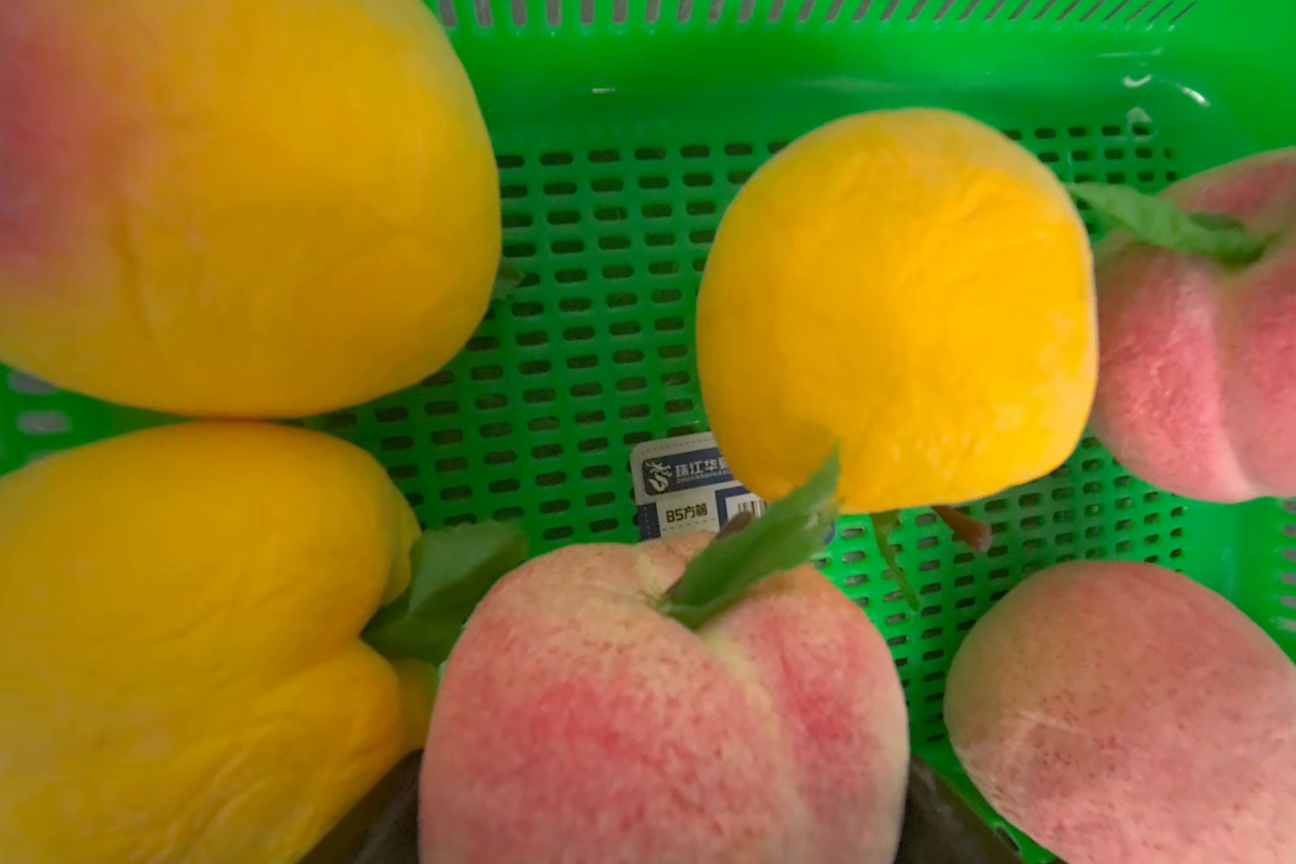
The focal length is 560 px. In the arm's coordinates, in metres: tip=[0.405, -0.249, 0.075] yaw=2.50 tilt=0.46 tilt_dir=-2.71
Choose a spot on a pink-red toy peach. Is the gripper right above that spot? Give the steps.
Pink-red toy peach: at (1273, 383)
Going straight down, the gripper lands at: (654, 783)
Error right in the image ≈ 0.132 m
Error up in the image ≈ 0.064 m
Image right, in the arm's axes = (cos(yaw), sin(yaw)) = (cos(2.50), sin(2.50)) = (-0.801, 0.598)
Image up, in the arm's axes = (-sin(yaw), cos(yaw)) = (-0.598, -0.801)
Move = error right × image right + error up × image up = 0.132 × (-0.801, 0.598) + 0.064 × (-0.598, -0.801) = (-0.144, 0.028) m
New position = tip + move = (0.405, -0.249) + (-0.144, 0.028) = (0.261, -0.221) m
Distance to move = √((-0.144)² + 0.028²) = 0.147 m
Lined up (within 0.02 m)? 0.147 ≥ 0.02, so no
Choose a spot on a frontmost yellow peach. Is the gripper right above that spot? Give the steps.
Frontmost yellow peach: at (167, 172)
Going straight down, the gripper lands at: (654, 783)
Error right in the image ≈ -0.061 m
Error up in the image ≈ 0.085 m
Image right, in the arm's axes = (cos(yaw), sin(yaw)) = (cos(2.50), sin(2.50)) = (-0.801, 0.598)
Image up, in the arm's axes = (-sin(yaw), cos(yaw)) = (-0.598, -0.801)
Move = error right × image right + error up × image up = -0.061 × (-0.801, 0.598) + 0.085 × (-0.598, -0.801) = (-0.002, -0.105) m
New position = tip + move = (0.405, -0.249) + (-0.002, -0.105) = (0.403, -0.354) m
Distance to move = √((-0.002)² + (-0.105)²) = 0.105 m
Lined up (within 0.02 m)? 0.105 ≥ 0.02, so no
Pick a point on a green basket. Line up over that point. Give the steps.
Green basket: at (650, 75)
Going straight down, the gripper lands at: (654, 783)
Error right in the image ≈ 0.012 m
Error up in the image ≈ 0.135 m
Image right, in the arm's axes = (cos(yaw), sin(yaw)) = (cos(2.50), sin(2.50)) = (-0.801, 0.598)
Image up, in the arm's axes = (-sin(yaw), cos(yaw)) = (-0.598, -0.801)
Move = error right × image right + error up × image up = 0.012 × (-0.801, 0.598) + 0.135 × (-0.598, -0.801) = (-0.090, -0.101) m
New position = tip + move = (0.405, -0.249) + (-0.090, -0.101) = (0.315, -0.350) m
Distance to move = √((-0.090)² + (-0.101)²) = 0.135 m
Already lined up (within 0.02 m)? 0.135 ≥ 0.02, so no
